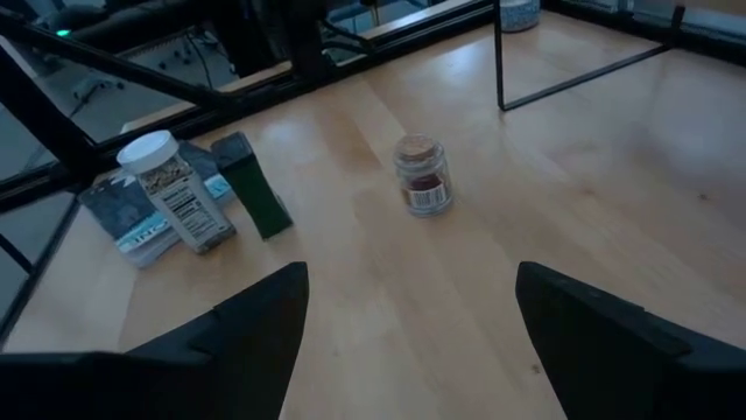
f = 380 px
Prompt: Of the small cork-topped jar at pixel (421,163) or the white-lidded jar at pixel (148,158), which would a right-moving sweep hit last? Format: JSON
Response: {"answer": "the small cork-topped jar"}

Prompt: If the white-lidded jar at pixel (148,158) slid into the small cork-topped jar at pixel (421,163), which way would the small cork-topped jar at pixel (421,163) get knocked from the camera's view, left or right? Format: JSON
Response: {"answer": "right"}

